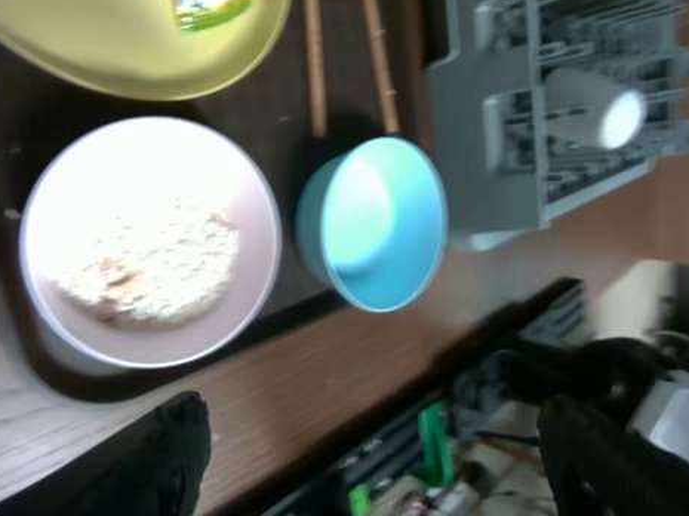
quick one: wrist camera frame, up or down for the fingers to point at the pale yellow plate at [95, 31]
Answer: To aim directly at the pale yellow plate at [95, 31], the end effector must shift, in its own camera frame, up.
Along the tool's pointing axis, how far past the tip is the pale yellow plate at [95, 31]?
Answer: Along where the gripper points, the separation between its tips and the pale yellow plate at [95, 31] is 19.1 centimeters.
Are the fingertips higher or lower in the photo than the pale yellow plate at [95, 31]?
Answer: In the photo, the fingertips appear lower than the pale yellow plate at [95, 31].
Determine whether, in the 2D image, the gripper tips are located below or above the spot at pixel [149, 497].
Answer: In the 2D image, the gripper tips are above the spot at pixel [149, 497].
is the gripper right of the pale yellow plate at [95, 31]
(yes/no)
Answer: Yes.
